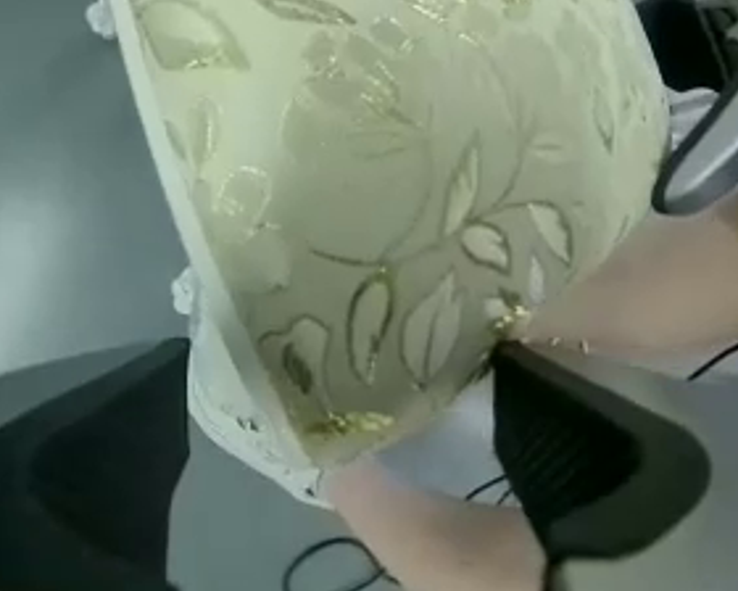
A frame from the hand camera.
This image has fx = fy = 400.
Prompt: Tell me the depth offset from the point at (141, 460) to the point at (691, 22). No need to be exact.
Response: about 9 cm

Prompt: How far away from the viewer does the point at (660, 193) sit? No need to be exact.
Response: about 15 cm

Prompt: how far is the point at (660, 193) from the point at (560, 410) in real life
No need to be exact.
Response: about 14 cm

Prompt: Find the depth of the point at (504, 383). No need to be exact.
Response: about 10 cm

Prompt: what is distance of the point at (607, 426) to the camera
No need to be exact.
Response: about 6 cm

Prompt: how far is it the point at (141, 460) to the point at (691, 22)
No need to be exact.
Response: about 31 cm

